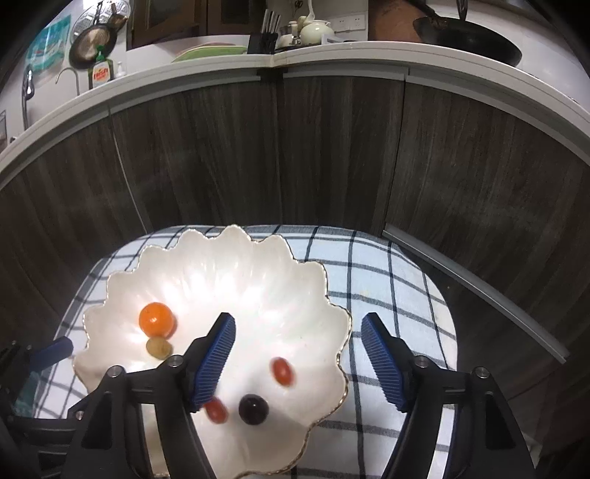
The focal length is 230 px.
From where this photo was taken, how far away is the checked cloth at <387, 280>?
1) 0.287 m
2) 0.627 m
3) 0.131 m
1
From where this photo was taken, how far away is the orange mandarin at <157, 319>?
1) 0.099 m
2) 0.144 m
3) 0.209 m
3
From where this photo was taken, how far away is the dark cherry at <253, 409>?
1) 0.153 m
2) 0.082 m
1
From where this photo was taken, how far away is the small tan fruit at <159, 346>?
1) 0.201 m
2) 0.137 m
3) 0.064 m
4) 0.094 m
1
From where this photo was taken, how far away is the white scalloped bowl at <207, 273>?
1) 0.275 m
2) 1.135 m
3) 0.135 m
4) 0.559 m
1
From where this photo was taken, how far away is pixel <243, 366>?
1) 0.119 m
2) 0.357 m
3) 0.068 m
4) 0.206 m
4
